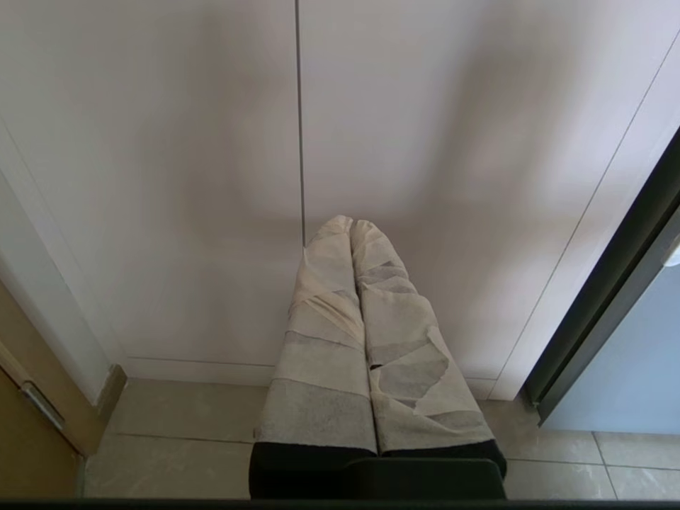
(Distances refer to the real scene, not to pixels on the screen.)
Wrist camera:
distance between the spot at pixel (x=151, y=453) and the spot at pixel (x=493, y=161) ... 37.0 inches
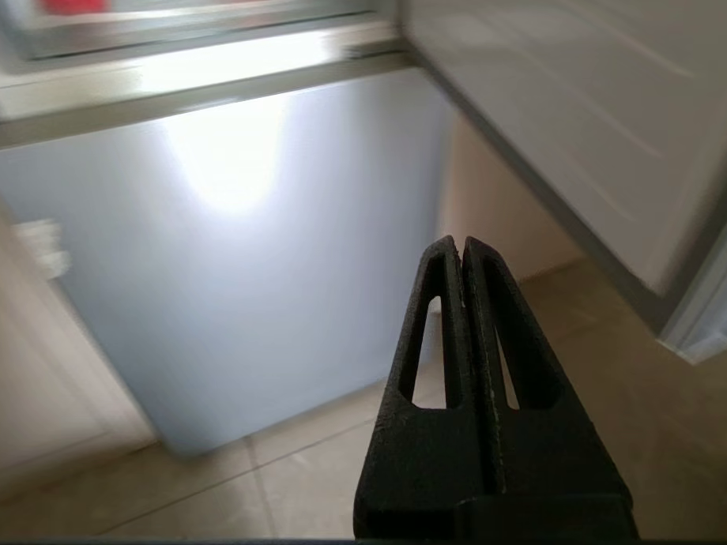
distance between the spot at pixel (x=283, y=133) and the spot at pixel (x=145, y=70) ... 7.0 inches
